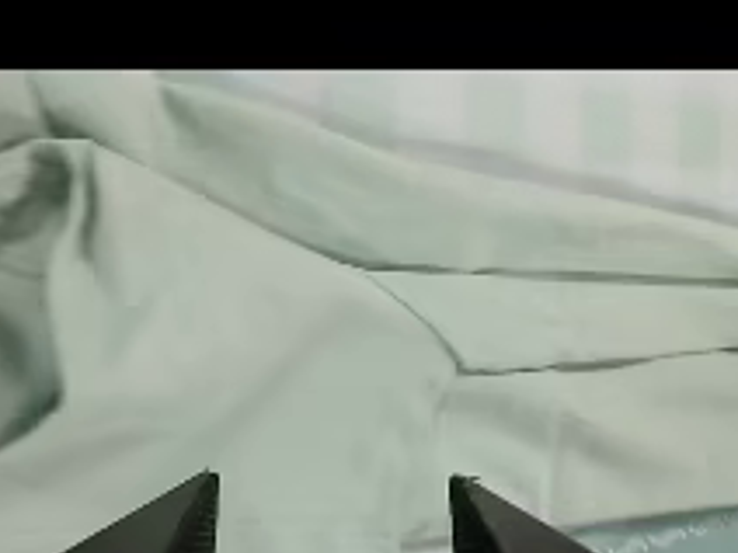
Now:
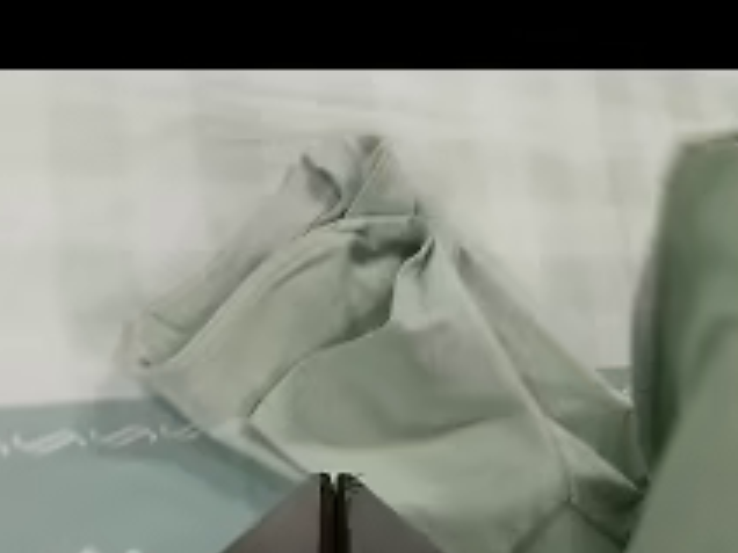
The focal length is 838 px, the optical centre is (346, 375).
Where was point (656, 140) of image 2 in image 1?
out of view
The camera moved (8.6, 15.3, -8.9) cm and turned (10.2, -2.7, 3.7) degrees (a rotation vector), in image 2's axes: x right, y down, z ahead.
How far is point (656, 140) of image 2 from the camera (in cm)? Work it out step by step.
Match in image 1: out of view, so can't triangulate
Estimated depth ≈ 62.9 cm
